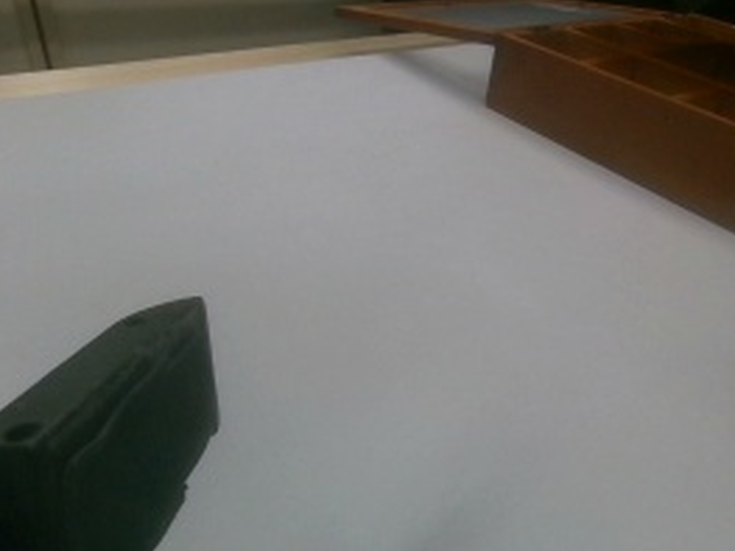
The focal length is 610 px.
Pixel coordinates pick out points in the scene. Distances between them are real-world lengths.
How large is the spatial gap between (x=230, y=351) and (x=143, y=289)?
0.05m

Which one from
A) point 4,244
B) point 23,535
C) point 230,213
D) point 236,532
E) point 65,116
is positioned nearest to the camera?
point 23,535

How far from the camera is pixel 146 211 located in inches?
10.86

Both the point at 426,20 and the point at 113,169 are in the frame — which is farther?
the point at 426,20

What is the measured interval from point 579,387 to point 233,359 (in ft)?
0.39

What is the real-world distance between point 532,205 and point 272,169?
5.34 inches

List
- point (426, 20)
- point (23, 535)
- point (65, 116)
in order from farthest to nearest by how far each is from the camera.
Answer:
point (426, 20) > point (65, 116) > point (23, 535)

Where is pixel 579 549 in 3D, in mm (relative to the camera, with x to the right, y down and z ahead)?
(57, 74, 157)

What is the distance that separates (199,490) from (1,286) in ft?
0.39

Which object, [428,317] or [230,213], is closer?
[428,317]

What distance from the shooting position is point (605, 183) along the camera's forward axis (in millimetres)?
340

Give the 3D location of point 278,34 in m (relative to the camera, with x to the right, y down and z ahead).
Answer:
(-0.176, -0.484, 1.242)

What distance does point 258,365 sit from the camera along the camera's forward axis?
205 mm

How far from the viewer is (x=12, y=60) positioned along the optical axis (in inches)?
40.55

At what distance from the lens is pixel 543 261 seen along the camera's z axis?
269mm

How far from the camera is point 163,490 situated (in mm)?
77

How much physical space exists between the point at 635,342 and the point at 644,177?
5.75 inches

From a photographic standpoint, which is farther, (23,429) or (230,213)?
(230,213)

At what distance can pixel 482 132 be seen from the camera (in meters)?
0.38

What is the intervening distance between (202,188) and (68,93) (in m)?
0.14

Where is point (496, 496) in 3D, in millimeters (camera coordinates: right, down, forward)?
(37, 63, 169)

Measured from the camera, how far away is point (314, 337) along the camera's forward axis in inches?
8.57

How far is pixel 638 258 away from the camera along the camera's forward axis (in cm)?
27.6
